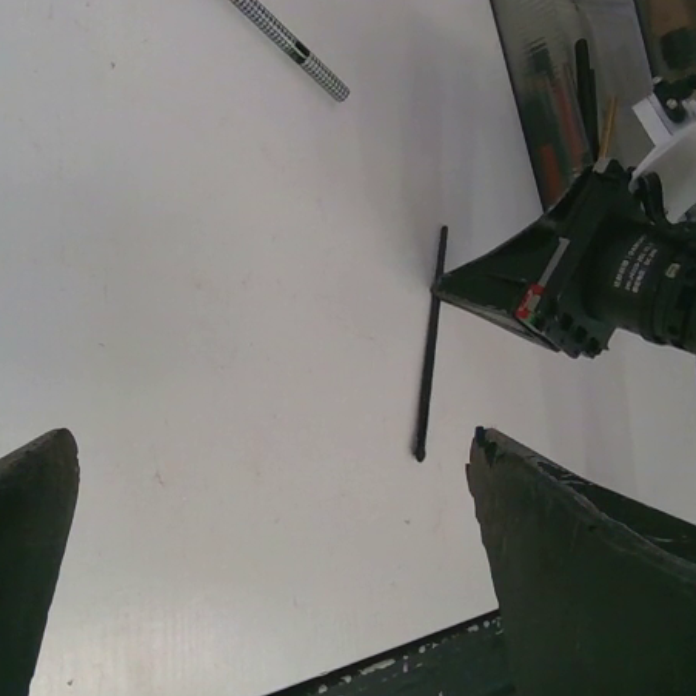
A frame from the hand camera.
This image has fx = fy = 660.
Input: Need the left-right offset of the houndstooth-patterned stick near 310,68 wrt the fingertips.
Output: Roughly 0.8 in to the right for the houndstooth-patterned stick near 310,68.
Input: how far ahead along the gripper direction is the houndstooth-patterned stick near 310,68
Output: Around 11.6 in forward.
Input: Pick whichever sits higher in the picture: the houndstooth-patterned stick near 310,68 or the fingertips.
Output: The houndstooth-patterned stick near 310,68 is higher in the picture.
